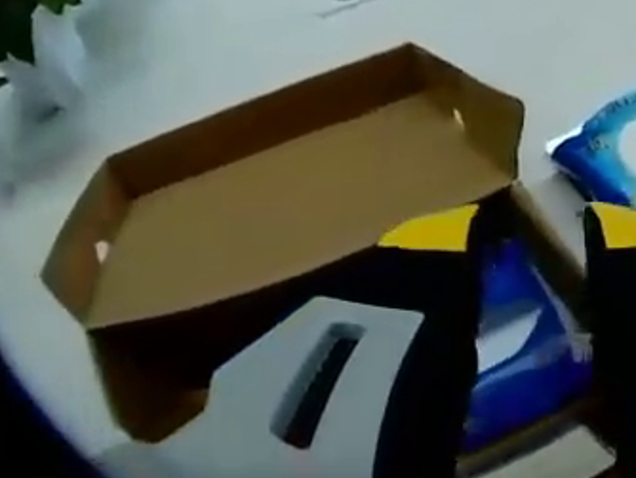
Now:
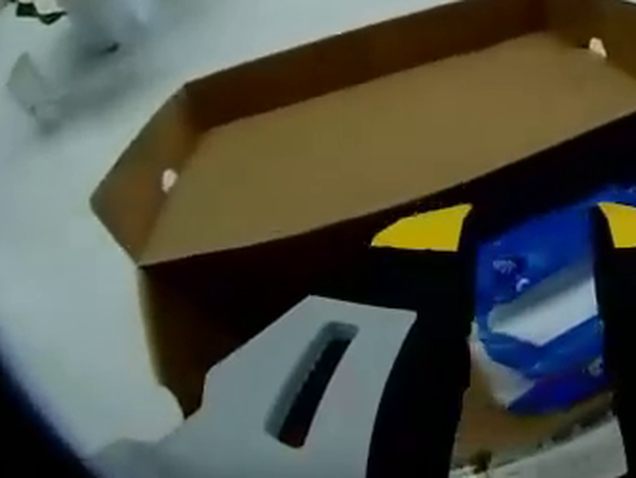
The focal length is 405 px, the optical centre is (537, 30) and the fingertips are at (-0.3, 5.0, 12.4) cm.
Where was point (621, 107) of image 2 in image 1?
[472, 190]
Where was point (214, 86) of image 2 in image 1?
[132, 160]
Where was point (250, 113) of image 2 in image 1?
[169, 182]
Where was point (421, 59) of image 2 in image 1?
[307, 128]
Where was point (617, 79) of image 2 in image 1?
[472, 157]
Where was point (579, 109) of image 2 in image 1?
[440, 186]
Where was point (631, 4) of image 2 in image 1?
[479, 84]
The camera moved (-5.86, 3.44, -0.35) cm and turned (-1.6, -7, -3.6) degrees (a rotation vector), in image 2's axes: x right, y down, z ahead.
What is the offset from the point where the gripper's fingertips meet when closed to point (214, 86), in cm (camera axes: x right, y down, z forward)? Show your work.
In image 1: (132, 160)
Lens distortion: too large to triangulate
Depth ≈ 22.2 cm
Right of the camera ≈ -23.5 cm
Down from the camera ≈ 4.1 cm
From the fingertips = (right, down, depth) − fingertips = (-23.5, 4.1, 22.2) − (-0.3, 5.0, 12.4) = (-23.2, -0.9, 9.8) cm
Between the fingers? no
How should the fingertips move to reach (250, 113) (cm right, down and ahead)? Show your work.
In image 1: (169, 182)
Lens distortion: too large to triangulate
Depth ≈ 23.8 cm
Right of the camera ≈ -21.1 cm
Down from the camera ≈ 6.1 cm
From the fingertips = (right, down, depth) − fingertips = (-21.1, 6.1, 23.8) − (-0.3, 5.0, 12.4) = (-20.8, 1.1, 11.4) cm
Between the fingers? no
